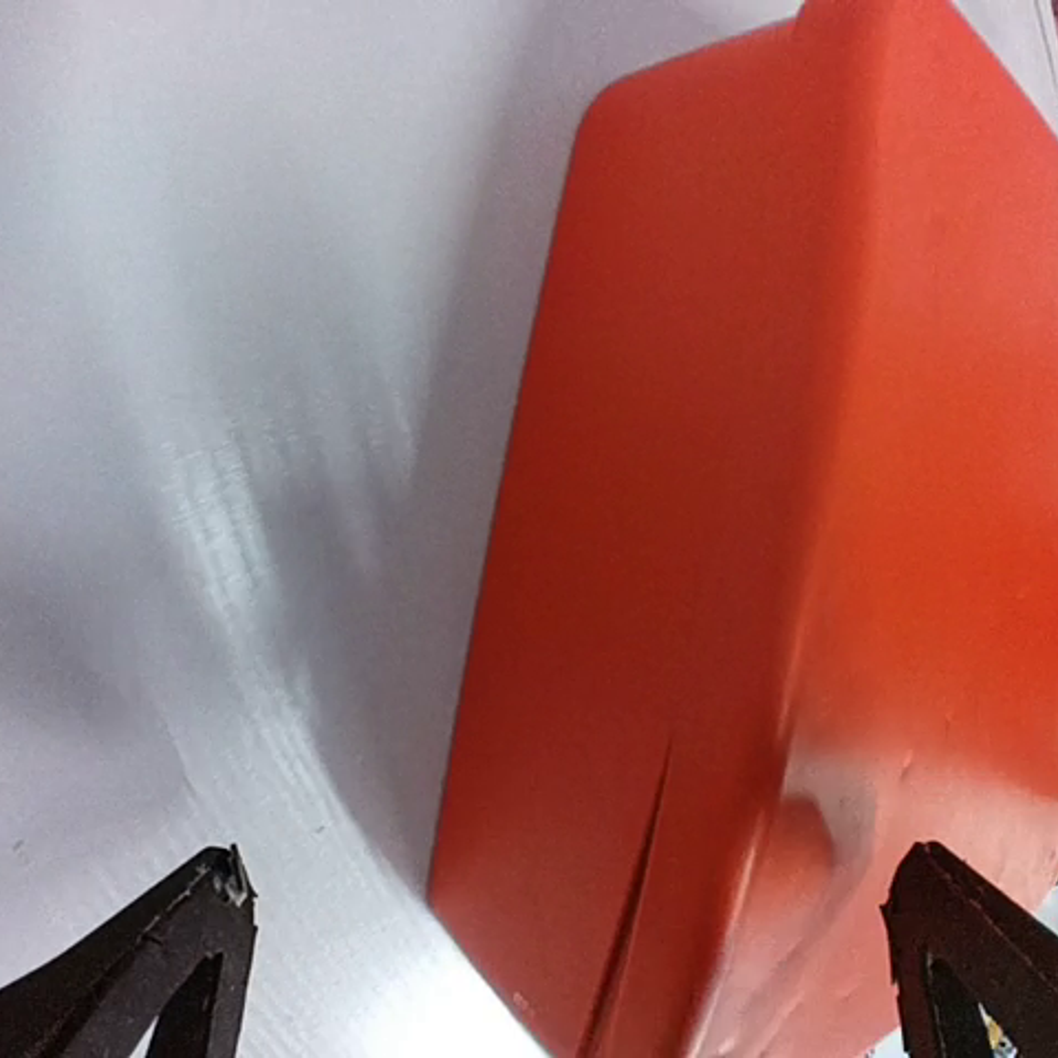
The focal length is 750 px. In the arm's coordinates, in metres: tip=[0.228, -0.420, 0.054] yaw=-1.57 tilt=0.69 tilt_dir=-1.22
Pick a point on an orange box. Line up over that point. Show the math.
Orange box: pixel (810, 596)
Spot straight below the gripper: (414, 766)
Offset right in the picture ≈ 0.020 m
Offset up in the picture ≈ 0.046 m
Picture right, in the arm's axes = (cos(yaw), sin(yaw)) = (cos(-1.57), sin(-1.57)) = (0.001, -1.000)
Picture up, in the arm's axes = (-sin(yaw), cos(yaw)) = (1.000, 0.001)
Move = offset right × picture right + offset up × picture up = 0.020 × (0.001, -1.000) + 0.046 × (1.000, 0.001) = (0.046, -0.020) m
Goal = tip + move = (0.228, -0.420) + (0.046, -0.020) = (0.274, -0.440) m
Distance to move = √(0.046² + (-0.020)²) = 0.050 m
Lined up before the move (within 0.02 m)? 0.050 ≥ 0.02, so no
